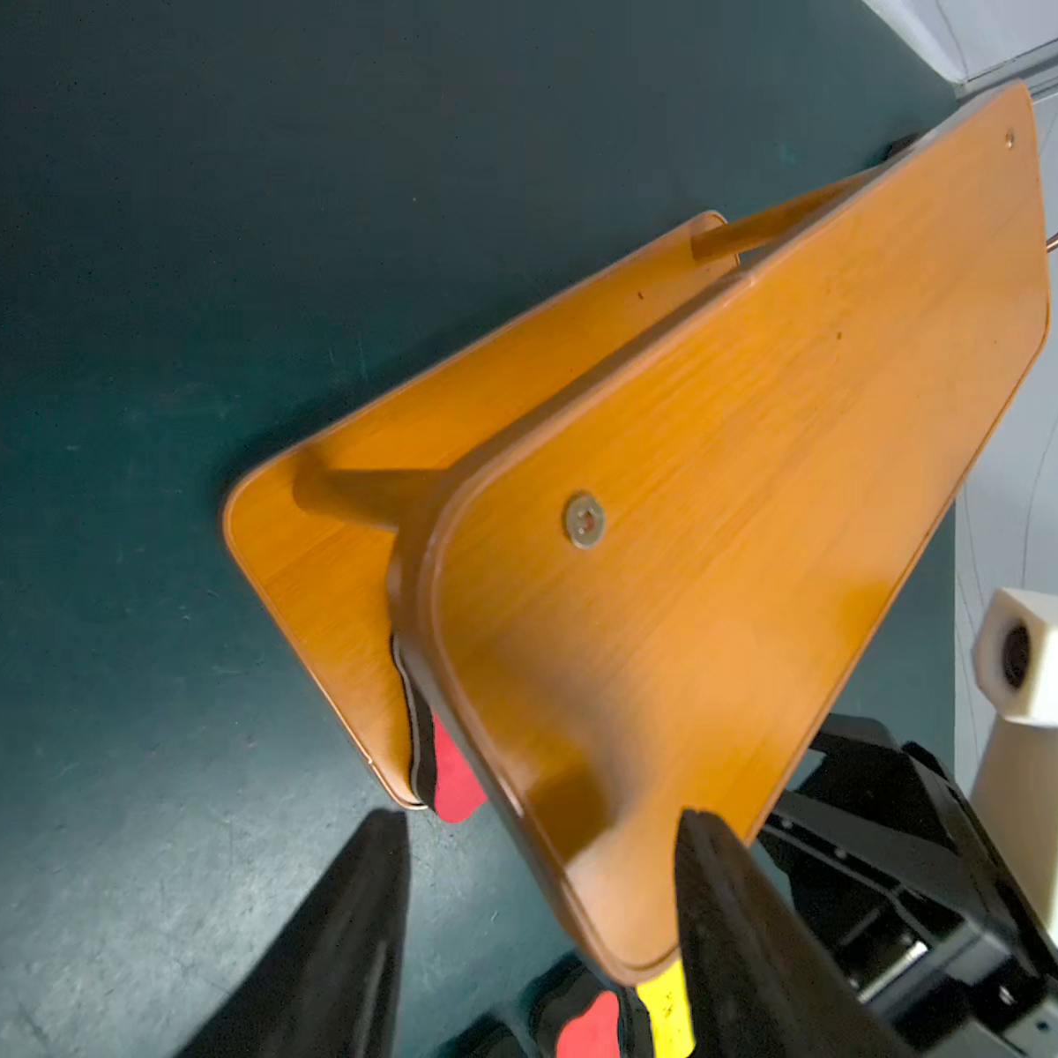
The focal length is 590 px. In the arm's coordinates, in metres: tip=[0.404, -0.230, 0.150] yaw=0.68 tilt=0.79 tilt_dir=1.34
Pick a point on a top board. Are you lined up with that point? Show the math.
Top board: pixel (714, 504)
Spot straight below the gripper: (543, 846)
Gap right in the image ~ 0.034 m
Gap up in the image ~ 0.051 m
Image right, in the arm's axes = (cos(yaw), sin(yaw)) = (cos(0.68), sin(0.68)) = (0.778, 0.629)
Image up, in the arm's axes = (-sin(yaw), cos(yaw)) = (-0.629, 0.778)
Move = gap right * image right + gap up * image up = 0.034 * (0.778, 0.629) + 0.051 * (-0.629, 0.778) = (-0.006, 0.061) m
Goal = tip + move = (0.404, -0.230) + (-0.006, 0.061) = (0.398, -0.169) m
Distance to move = sqrt((-0.006)**2 + 0.061**2) = 0.061 m
Lined up (within 0.02 m)? 0.061 >= 0.02, so no
